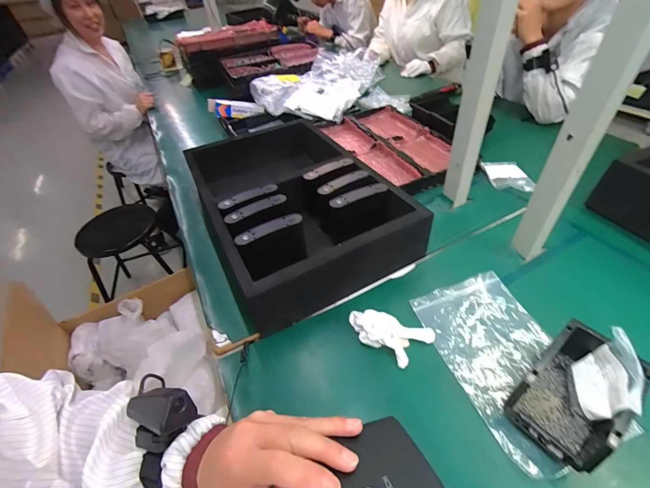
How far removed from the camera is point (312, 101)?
1.174m

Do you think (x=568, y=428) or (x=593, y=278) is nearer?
(x=568, y=428)

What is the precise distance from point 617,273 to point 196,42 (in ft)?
7.043

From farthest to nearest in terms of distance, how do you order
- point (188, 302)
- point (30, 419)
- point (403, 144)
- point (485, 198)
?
point (188, 302) > point (403, 144) > point (485, 198) > point (30, 419)

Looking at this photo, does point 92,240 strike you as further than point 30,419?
Yes

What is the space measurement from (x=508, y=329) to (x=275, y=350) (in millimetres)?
394

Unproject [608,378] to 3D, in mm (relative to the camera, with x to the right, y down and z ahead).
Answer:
(372, 176, 410)

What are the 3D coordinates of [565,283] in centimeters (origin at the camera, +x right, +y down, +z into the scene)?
(44.4, 7.4, 57.8)

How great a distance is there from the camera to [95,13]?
141.1 cm

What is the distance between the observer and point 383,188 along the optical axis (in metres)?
0.632

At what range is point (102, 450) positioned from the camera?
28.3 centimetres

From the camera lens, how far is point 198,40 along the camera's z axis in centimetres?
178.7

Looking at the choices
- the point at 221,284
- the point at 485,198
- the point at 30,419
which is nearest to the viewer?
the point at 30,419

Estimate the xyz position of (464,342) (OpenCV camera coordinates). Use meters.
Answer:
(0.229, 0.162, 0.513)

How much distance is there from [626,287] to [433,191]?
1.376ft

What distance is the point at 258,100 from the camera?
1.239 m

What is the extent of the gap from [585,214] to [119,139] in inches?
75.19

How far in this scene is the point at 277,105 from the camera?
122.3 cm

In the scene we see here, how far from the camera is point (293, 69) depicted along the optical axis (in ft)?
4.432

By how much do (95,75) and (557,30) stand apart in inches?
76.82

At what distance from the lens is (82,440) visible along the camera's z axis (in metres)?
0.305

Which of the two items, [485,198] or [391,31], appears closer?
[485,198]

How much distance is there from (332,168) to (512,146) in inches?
27.23
